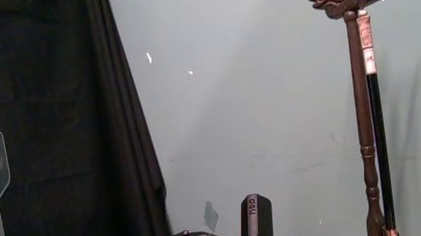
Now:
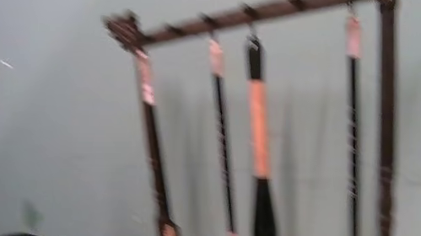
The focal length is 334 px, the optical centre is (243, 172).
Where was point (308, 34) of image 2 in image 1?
out of view
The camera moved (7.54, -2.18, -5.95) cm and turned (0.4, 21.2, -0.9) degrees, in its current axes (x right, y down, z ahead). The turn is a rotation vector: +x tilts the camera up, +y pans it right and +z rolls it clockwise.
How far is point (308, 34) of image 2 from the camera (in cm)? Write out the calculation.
In image 1: out of view, so can't triangulate
Depth ≈ 42.8 cm
